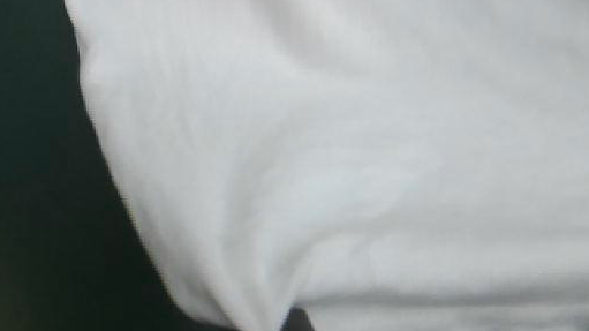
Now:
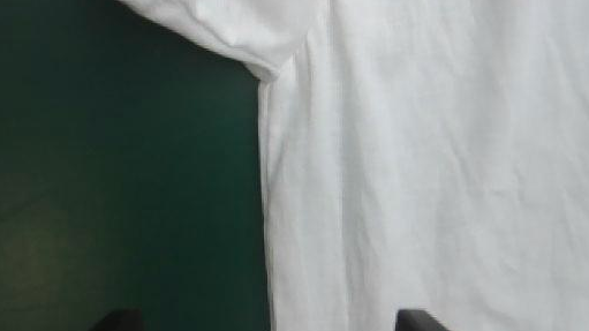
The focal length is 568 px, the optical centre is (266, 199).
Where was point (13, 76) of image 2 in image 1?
out of view
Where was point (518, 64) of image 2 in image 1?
out of view
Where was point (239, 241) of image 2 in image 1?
[48, 64]
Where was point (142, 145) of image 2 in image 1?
out of view
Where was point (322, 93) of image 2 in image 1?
out of view
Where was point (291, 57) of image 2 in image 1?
out of view
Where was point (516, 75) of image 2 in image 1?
out of view
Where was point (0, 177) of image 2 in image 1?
out of view
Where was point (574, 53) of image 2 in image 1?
out of view
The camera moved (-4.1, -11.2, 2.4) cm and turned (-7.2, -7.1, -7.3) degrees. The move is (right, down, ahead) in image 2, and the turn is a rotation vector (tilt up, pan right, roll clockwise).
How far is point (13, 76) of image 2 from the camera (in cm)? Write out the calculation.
Same point in image 1: out of view, so can't triangulate
Depth by eye ≈ 20.8 cm
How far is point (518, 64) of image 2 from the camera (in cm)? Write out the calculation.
Same point in image 1: out of view, so can't triangulate
Depth by eye ≈ 20.5 cm
